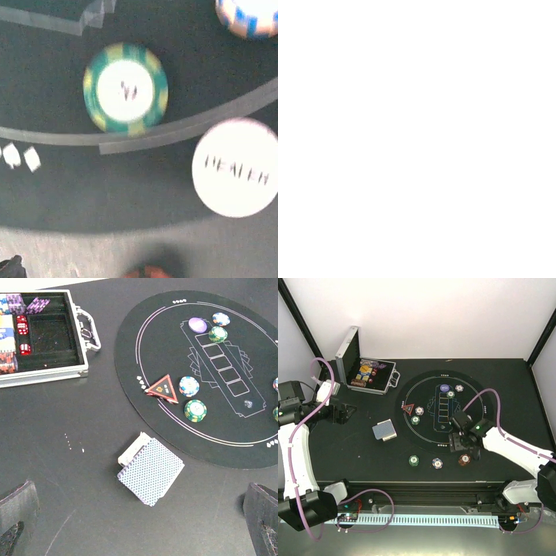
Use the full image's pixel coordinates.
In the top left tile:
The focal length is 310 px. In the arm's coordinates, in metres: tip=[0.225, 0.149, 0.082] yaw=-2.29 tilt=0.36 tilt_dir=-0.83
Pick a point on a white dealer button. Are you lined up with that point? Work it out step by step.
White dealer button: pixel (239, 166)
Where the gripper would land: (146, 216)
Gap right in the picture ≈ 0.048 m
Gap up in the picture ≈ 0.026 m
Picture right, in the arm's axes = (cos(yaw), sin(yaw)) = (cos(-2.29), sin(-2.29)) = (-0.659, -0.752)
Picture up, in the arm's axes = (-sin(yaw), cos(yaw)) = (0.752, -0.659)
Move = gap right × picture right + gap up × picture up = 0.048 × (-0.659, -0.752) + 0.026 × (0.752, -0.659) = (-0.012, -0.053) m
New position = tip + move = (0.225, 0.149) + (-0.012, -0.053) = (0.213, 0.096) m
Length of the move = √((-0.012)² + (-0.053)²) = 0.054 m
Lined up (within 0.02 m)? 0.054 ≥ 0.02, so no
